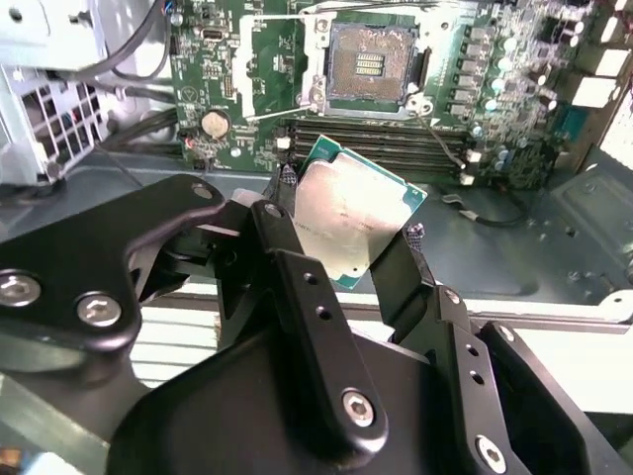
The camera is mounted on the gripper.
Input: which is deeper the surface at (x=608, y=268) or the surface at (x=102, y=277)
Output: surface at (x=608, y=268)
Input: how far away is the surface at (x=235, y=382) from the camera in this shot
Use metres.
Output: 0.066
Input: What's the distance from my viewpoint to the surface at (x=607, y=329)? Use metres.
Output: 0.212
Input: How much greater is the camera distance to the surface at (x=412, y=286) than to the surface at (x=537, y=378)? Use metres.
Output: 0.033
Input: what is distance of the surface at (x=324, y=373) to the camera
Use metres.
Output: 0.066
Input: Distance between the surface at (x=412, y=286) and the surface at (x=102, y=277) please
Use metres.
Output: 0.096
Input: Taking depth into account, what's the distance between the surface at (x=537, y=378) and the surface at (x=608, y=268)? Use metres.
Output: 0.161
